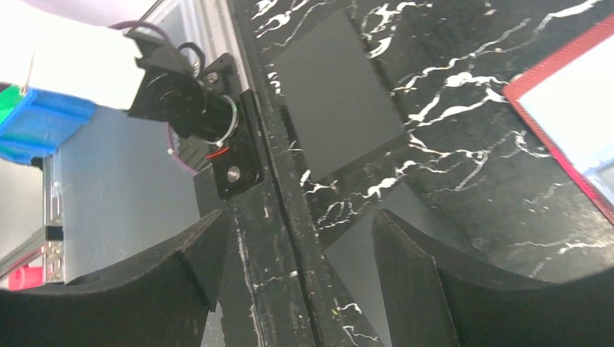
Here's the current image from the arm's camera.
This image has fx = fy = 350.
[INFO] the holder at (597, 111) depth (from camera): 9.4 inches
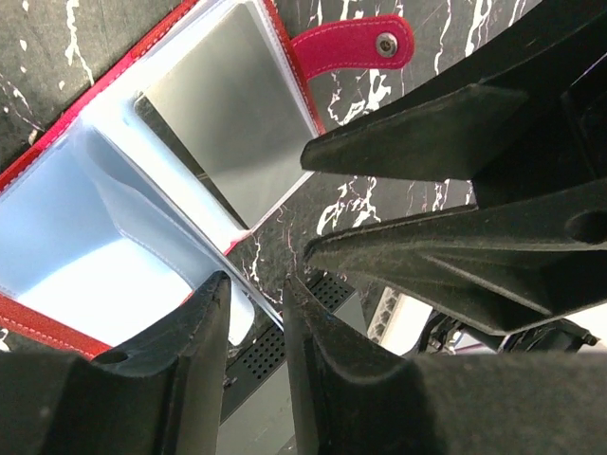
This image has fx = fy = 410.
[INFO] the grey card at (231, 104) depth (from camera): 6.4 inches
